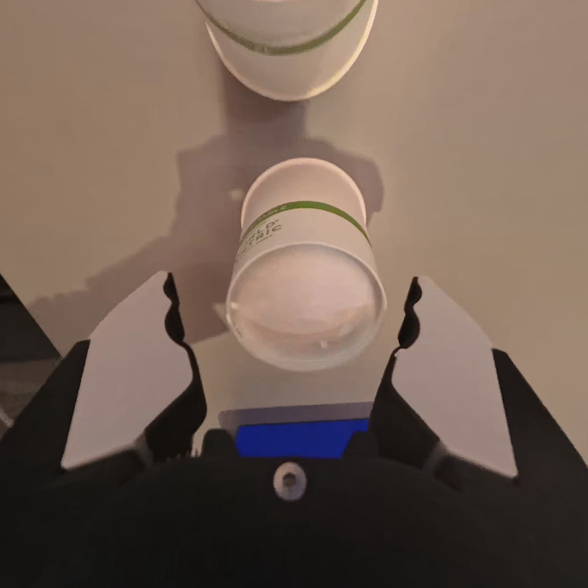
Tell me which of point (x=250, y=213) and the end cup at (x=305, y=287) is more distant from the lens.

Point (x=250, y=213)

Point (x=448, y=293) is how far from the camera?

About 0.230 m

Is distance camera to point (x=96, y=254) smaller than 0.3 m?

Yep

